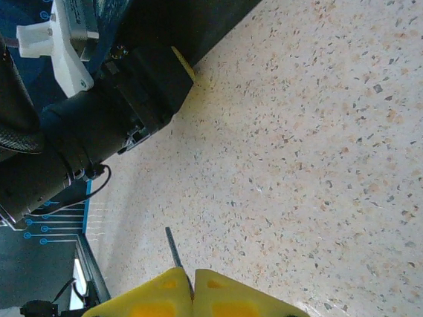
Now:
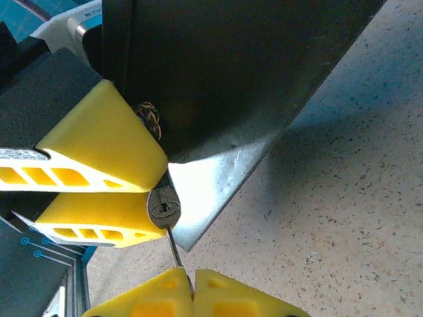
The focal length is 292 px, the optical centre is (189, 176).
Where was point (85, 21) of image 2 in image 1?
moved
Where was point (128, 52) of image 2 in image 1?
moved
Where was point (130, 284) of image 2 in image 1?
[114, 232]
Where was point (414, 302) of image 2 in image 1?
[243, 156]
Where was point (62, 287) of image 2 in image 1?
[76, 259]
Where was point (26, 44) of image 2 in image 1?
moved
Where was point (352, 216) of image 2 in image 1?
[211, 112]
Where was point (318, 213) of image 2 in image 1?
[195, 119]
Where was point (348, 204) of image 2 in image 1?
[208, 104]
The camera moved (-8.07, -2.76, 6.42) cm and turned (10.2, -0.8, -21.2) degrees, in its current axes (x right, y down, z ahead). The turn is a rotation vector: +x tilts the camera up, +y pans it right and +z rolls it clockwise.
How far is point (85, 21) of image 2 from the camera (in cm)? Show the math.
Same point in image 1: it moved, so can't triangulate
Estimated depth ≈ 15.5 cm
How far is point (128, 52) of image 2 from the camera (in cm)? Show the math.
Same point in image 1: it moved, so can't triangulate
Estimated depth ≈ 12.8 cm
